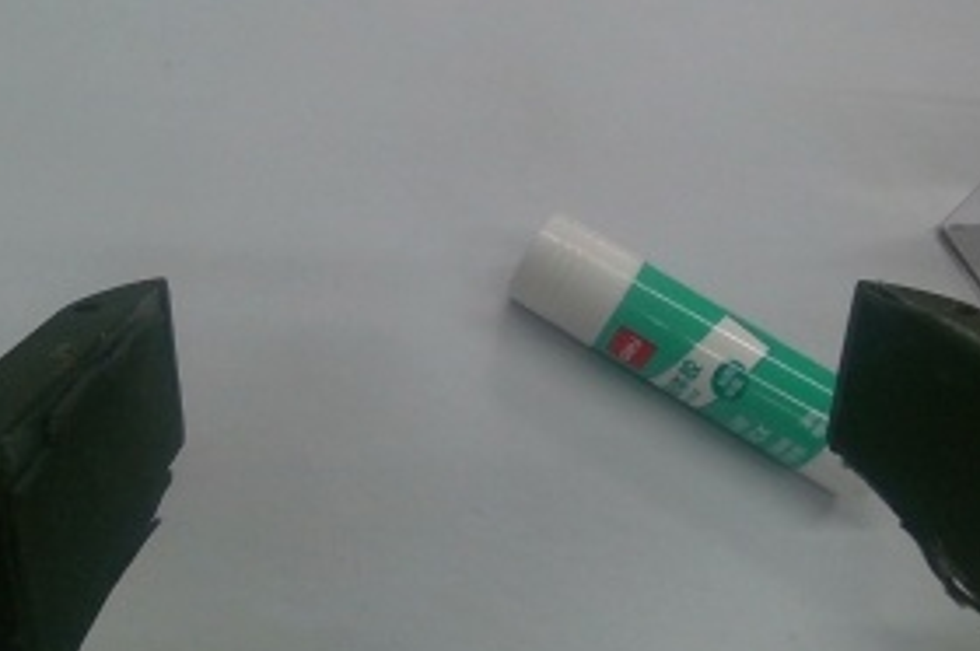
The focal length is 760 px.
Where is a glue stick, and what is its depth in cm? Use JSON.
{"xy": [582, 281], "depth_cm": 18.6}
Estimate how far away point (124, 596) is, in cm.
14.5
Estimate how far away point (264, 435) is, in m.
0.17
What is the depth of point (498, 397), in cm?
18.8
